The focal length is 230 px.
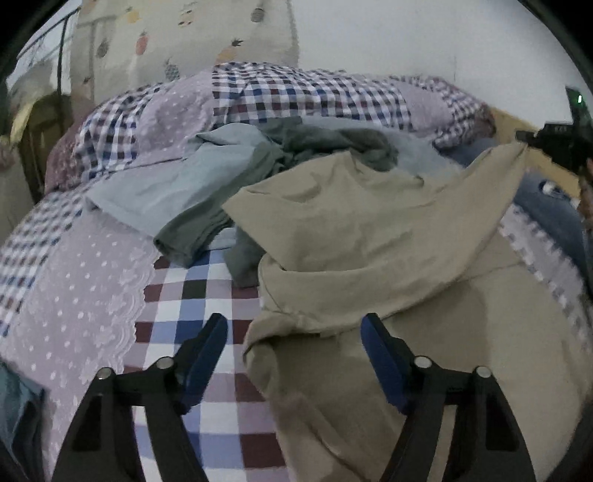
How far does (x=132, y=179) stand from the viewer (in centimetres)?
38.5

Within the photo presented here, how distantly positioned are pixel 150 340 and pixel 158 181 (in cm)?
32.3

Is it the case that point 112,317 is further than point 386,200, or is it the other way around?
point 386,200

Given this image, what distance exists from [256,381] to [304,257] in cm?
12.3

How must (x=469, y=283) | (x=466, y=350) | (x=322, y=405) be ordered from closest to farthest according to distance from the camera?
(x=322, y=405) → (x=466, y=350) → (x=469, y=283)

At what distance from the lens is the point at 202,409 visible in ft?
0.375

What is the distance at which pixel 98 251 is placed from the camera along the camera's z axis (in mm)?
240

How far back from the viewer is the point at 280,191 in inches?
10.39

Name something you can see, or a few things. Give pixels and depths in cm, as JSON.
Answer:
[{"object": "beige garment", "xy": [371, 237], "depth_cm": 24.9}, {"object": "pale blue garment", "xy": [174, 185], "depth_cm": 33.8}, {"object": "dark grey-green garment", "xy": [334, 139], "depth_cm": 39.3}]

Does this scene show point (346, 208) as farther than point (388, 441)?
Yes

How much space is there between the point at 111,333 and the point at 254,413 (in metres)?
0.148

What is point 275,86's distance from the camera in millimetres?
531

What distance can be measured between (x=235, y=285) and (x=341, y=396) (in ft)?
0.449

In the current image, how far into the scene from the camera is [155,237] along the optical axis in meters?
0.235

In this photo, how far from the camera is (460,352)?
154 mm

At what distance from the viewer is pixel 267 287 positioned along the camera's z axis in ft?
0.631

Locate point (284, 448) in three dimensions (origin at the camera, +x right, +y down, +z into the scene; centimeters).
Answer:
(-0.5, 11.4, 10.0)

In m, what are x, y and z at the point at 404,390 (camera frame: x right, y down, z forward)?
(0.036, 0.043, 0.057)
